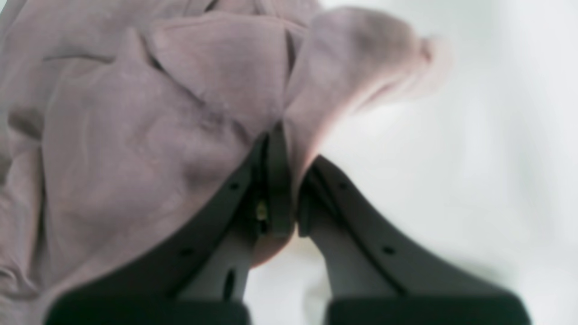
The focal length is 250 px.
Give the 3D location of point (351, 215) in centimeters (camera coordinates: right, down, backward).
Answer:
(1.7, 1.5, -7.1)

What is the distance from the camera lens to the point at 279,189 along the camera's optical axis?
92 millimetres

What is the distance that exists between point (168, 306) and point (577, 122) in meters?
0.144

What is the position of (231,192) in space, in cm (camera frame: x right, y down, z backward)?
(-1.9, 1.0, -8.1)

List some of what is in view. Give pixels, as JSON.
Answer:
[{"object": "T-shirt", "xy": [136, 113]}]

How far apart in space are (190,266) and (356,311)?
0.114ft

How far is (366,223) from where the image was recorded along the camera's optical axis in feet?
0.222

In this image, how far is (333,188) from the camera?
8.3cm

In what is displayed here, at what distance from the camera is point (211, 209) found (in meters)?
0.074

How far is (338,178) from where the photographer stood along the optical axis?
8.8cm

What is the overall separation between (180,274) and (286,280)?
0.229 ft

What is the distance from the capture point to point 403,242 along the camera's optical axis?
0.202 ft

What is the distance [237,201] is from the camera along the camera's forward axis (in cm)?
7.7

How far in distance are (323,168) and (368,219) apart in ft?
0.100

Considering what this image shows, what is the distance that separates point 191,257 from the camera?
56 mm
